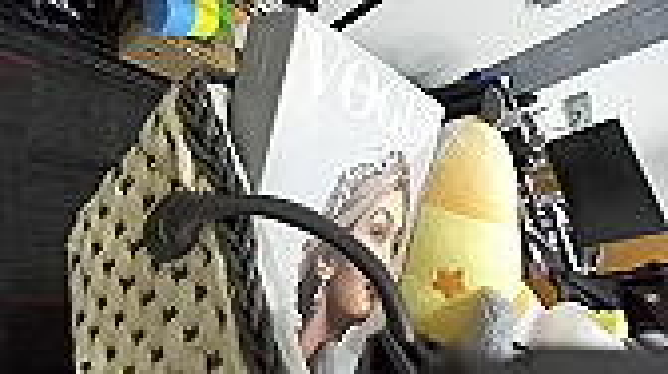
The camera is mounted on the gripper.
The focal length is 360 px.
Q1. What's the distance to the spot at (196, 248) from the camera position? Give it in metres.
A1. 0.15 metres.

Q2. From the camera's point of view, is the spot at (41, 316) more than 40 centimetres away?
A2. Yes.

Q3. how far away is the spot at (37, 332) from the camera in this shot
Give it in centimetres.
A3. 87 centimetres.

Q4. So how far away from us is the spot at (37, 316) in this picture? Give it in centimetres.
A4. 88 centimetres.

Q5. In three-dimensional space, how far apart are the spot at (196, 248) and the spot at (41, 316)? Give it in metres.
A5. 1.02 metres.

